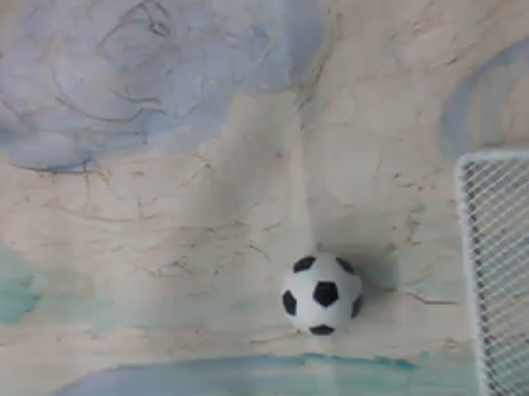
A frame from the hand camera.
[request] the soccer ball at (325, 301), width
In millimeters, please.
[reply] Close to 32 mm.
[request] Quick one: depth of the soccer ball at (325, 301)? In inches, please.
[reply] It's roughly 14.1 in from the lens.
